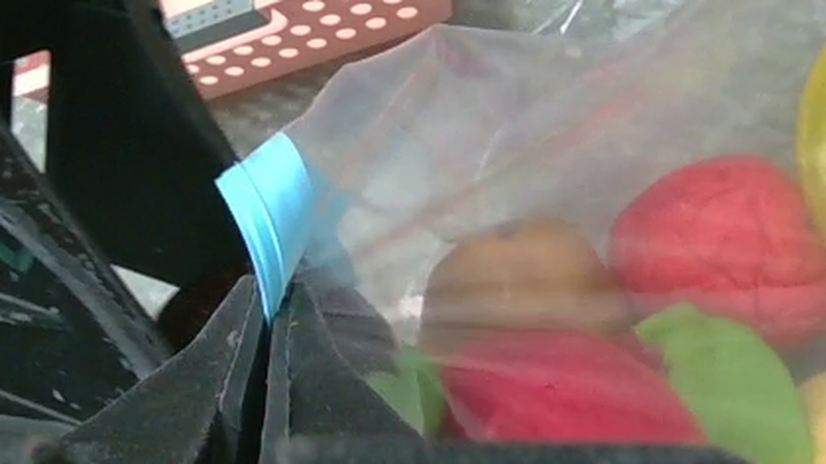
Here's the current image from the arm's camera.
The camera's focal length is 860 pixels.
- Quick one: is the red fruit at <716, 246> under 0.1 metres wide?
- yes
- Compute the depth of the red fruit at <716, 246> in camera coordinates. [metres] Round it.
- around 0.24 metres
